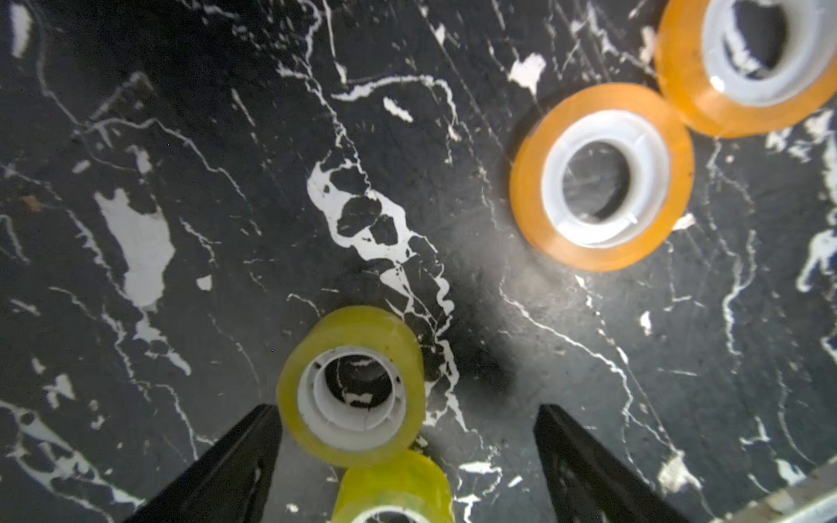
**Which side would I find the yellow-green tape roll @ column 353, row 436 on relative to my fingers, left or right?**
left

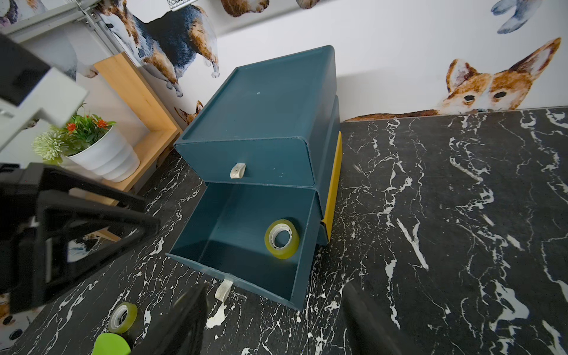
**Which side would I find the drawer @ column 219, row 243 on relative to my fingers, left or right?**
left

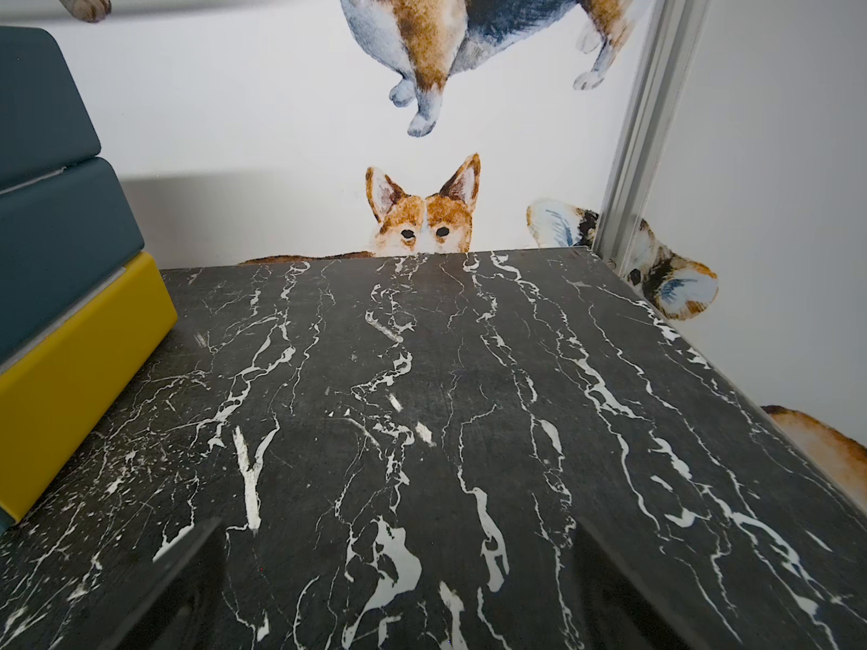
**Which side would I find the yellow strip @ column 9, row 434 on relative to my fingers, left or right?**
left

